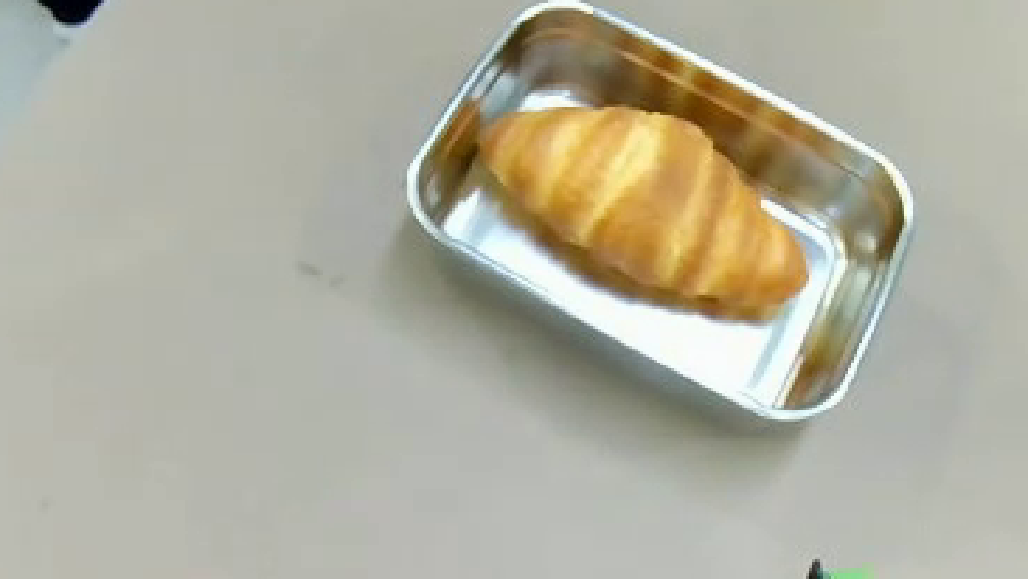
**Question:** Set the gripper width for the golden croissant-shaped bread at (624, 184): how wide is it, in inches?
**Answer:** 2.7 inches

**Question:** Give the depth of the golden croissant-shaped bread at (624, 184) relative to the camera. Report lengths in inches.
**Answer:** 15.9 inches

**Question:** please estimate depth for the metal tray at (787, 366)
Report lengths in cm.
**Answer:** 42.0 centimetres

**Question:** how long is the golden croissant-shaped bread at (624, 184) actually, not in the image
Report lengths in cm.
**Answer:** 13.6 centimetres

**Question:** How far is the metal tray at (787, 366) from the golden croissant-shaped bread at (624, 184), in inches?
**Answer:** 4.1 inches

